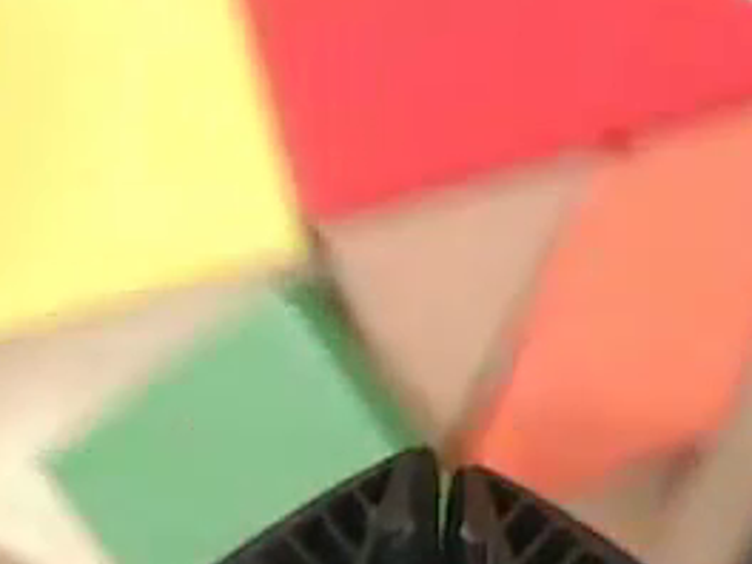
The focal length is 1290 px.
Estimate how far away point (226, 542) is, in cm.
14.7
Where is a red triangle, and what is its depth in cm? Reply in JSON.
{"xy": [460, 24], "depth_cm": 15.2}
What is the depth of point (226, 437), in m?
0.147
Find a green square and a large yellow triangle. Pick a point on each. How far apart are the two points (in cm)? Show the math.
Green square: pixel (269, 408), depth ≈ 14.7 cm
Large yellow triangle: pixel (61, 152), depth ≈ 14.8 cm
Gap across the image ≈ 3.8 cm
Depth gap = 14.8 - 14.7 = 0.1 cm
Total distance = √(gap across the image² + depth gap²) = √(3.8² + 0.1²) = 3.8 cm
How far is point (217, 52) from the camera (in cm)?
15.0
